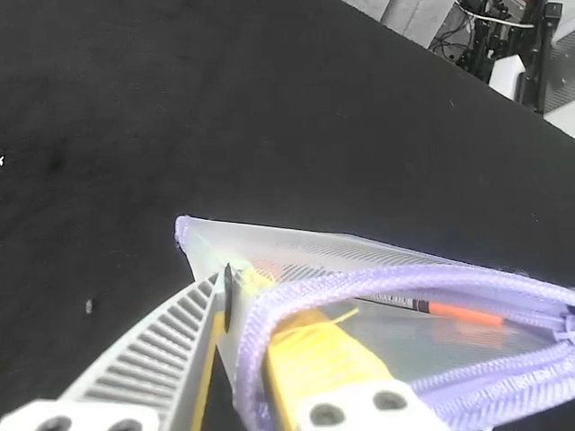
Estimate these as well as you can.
> Point (422, 103) and point (322, 73): distance in mm? Roughly is fine.
98 millimeters.
> Point (150, 80) and point (34, 127): distance in mm? Roughly is fine.
93 millimeters.
> Point (68, 124) and point (97, 150): distance in mm? Roughly is fine.
30 millimeters.
